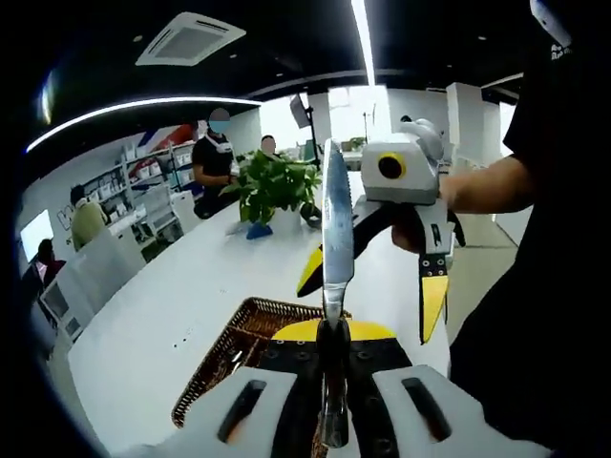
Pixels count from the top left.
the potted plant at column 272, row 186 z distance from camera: 0.65 m
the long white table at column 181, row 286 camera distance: 0.55 m
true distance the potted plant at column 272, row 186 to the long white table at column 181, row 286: 0.48 m
